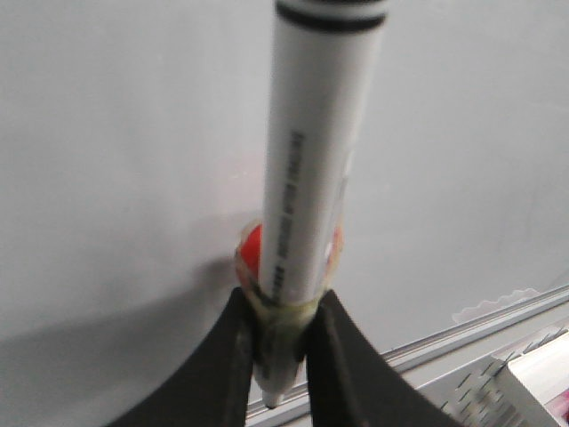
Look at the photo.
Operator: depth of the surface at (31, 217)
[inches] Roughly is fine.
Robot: 4 in
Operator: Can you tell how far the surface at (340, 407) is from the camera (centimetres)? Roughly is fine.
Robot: 7 cm
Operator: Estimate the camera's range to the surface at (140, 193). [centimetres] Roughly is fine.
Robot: 10 cm
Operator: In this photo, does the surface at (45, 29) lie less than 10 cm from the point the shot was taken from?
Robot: yes
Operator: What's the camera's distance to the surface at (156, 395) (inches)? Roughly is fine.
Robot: 3 in
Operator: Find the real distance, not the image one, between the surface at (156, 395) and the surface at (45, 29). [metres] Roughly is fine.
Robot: 0.06 m
